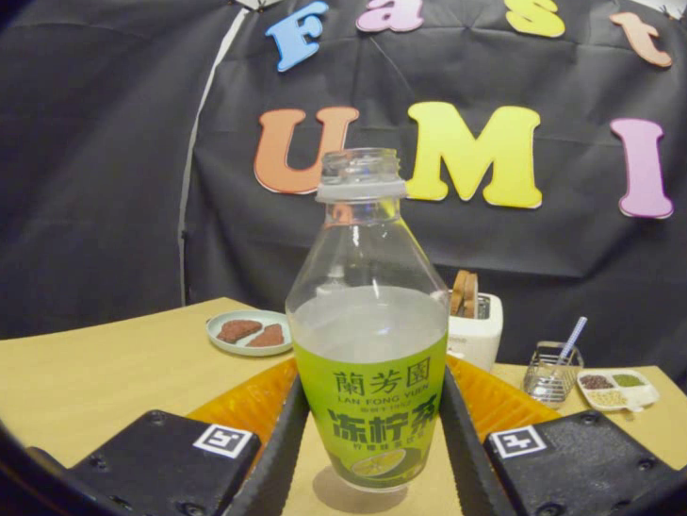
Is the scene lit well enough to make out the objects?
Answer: Yes, the scene is bright enough to make out the objects clearly.
From the camera's viewpoint, is pixel (223, 59) closer in than pixel (398, 276)? Answer yes or no.
Answer: no
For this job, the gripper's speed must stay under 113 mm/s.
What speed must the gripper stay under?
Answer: 113 mm/s
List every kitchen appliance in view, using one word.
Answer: Toaster
Could you estimate how far the point located at (246, 406) is from the camera?
Answer: 9.8 centimetres
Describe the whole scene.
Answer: A clear plastic bottle with a green label stands between the two jaws of a gripper, over a light wooden table. Behind it are a plate with two reddish-brown pieces of food, a white toaster, a wire basket and a small divided tray. Colorful letters are fixed to a black cloth backdrop.
In this picture, how far from the camera is the white toaster located at (476, 335)?
Answer: 31.6 centimetres
How far is pixel (223, 59) located from the point located at (246, 406)?
Answer: 133.6 centimetres
